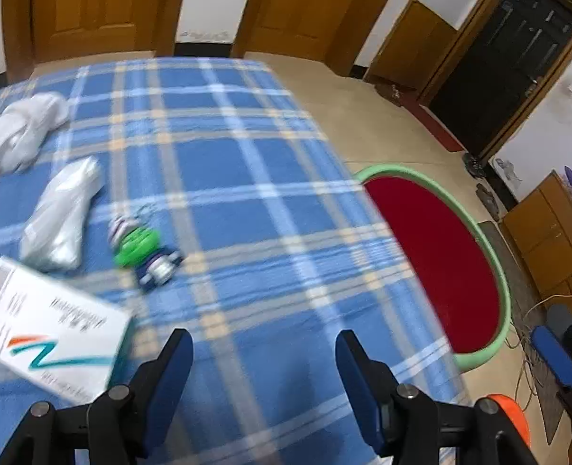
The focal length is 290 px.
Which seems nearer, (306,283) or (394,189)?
(306,283)

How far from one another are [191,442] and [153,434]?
0.061 metres

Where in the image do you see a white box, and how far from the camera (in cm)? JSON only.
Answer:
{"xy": [48, 330], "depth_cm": 9.1}

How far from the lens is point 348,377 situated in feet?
0.316

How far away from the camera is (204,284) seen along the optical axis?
0.155 metres

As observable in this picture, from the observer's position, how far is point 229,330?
144mm

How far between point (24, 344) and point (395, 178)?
0.379 meters

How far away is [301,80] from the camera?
5.589 feet

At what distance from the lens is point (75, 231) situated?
0.126 metres

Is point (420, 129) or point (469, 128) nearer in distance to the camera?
point (420, 129)

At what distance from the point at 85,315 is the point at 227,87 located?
272 millimetres

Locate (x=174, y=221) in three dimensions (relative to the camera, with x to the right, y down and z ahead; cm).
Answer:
(-6.9, -0.8, 17.1)

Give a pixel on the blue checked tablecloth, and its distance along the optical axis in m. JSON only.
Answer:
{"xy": [223, 174], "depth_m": 0.208}

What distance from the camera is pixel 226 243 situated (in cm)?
17.5

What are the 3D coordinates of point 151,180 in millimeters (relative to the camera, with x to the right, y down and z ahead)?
(-91, -37, 183)

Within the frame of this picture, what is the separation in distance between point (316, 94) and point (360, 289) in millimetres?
1712

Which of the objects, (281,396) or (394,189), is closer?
(281,396)

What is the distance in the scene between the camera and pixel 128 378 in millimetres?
111

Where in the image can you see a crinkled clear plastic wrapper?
(62,217)

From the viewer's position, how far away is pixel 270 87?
0.320 meters
